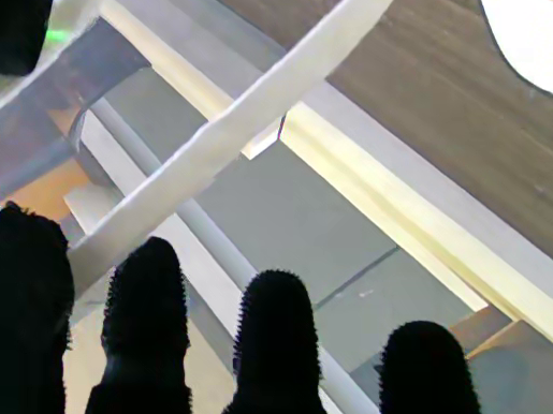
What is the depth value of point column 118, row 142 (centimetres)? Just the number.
51.2

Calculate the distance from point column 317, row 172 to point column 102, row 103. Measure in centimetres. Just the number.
21.8

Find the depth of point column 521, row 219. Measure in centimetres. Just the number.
37.6

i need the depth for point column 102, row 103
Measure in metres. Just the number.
0.535

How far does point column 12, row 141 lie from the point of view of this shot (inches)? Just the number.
21.4

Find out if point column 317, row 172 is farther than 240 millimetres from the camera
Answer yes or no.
yes

